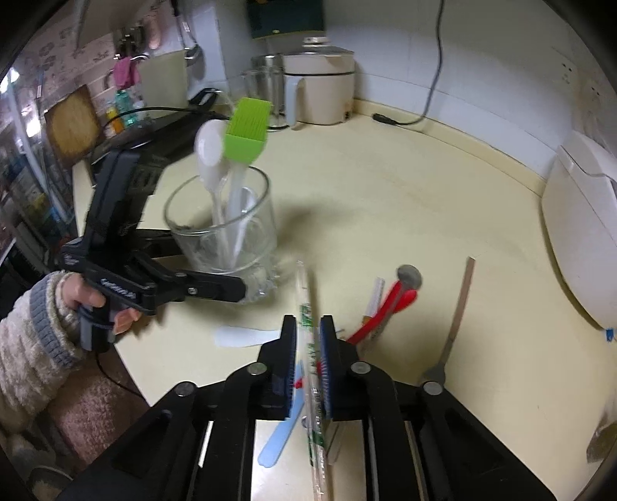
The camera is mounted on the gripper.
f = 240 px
the point at (233, 361) depth from viewpoint - 18.7 centimeters
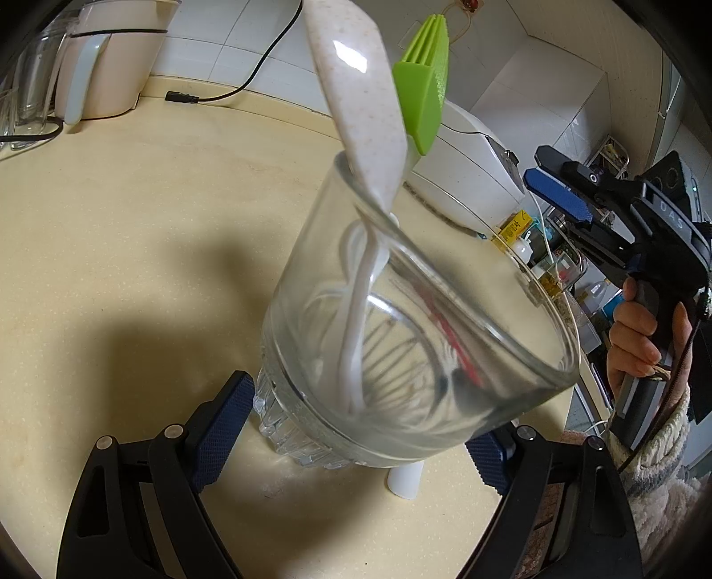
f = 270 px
the point at (441, 500) depth from viewpoint - 12.1 centimeters
